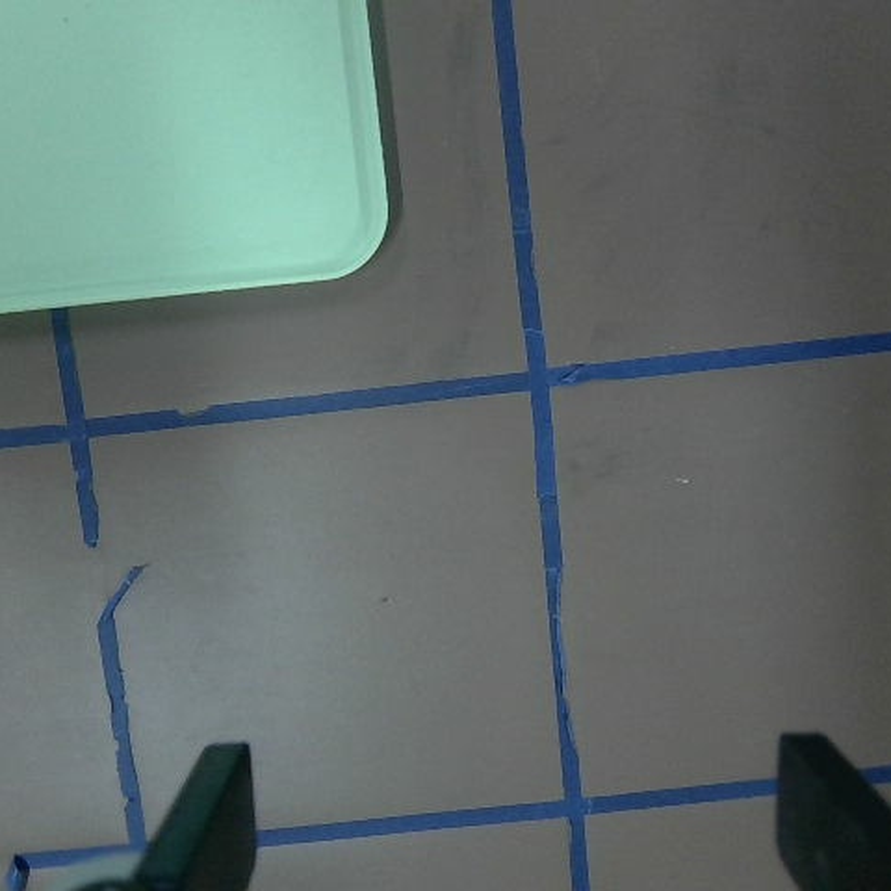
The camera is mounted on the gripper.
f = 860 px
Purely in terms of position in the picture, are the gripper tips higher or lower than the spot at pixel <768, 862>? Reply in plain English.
The gripper tips are higher in the picture.

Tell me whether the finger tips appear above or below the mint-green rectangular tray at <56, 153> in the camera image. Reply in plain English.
In the camera image, the finger tips are below the mint-green rectangular tray at <56, 153>.

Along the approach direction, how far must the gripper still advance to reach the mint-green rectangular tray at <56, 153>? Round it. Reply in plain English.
The remaining forward travel before the fingers are even with the mint-green rectangular tray at <56, 153> is 29 cm.

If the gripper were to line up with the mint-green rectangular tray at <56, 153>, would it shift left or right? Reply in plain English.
Relative to my fingers, the mint-green rectangular tray at <56, 153> is on my left.

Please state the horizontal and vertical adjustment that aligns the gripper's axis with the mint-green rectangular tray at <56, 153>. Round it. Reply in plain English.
The sideways and vertical offset from the gripper's axis to the mint-green rectangular tray at <56, 153> is 21 cm to the left and 18 cm up.

